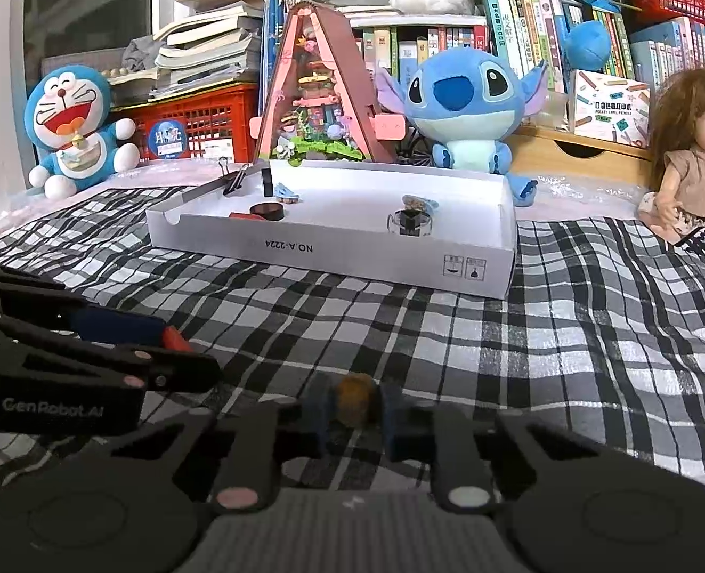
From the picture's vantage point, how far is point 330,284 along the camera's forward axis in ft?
0.852

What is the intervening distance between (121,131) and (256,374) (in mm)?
654

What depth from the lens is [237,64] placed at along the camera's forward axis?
0.531 meters

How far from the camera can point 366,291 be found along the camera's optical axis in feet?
0.829

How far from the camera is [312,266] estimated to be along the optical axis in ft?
0.897

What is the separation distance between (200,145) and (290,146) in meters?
0.237

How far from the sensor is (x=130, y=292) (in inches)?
10.01

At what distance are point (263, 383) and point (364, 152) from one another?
36.1 centimetres

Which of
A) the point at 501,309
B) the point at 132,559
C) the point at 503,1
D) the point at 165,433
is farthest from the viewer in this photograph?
the point at 503,1

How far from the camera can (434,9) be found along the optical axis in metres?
0.474

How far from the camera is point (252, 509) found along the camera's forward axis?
0.172ft

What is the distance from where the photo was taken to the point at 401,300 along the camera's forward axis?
24.0cm

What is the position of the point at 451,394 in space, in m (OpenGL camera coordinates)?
(0.045, -0.049, -0.174)

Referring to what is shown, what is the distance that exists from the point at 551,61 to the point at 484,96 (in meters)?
0.217

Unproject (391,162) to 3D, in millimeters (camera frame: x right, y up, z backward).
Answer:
(52, 166, -514)

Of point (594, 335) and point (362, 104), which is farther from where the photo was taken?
point (362, 104)

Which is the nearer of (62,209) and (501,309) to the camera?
(501,309)

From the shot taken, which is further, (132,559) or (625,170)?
(625,170)

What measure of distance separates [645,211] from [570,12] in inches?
12.82

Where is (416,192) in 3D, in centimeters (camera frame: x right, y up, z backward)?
(7.2, 10.6, -43.6)

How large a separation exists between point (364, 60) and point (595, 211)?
1.301 ft

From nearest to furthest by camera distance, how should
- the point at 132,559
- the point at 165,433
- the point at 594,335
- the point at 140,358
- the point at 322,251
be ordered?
the point at 132,559 < the point at 165,433 < the point at 140,358 < the point at 594,335 < the point at 322,251

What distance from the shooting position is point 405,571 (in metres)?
0.041
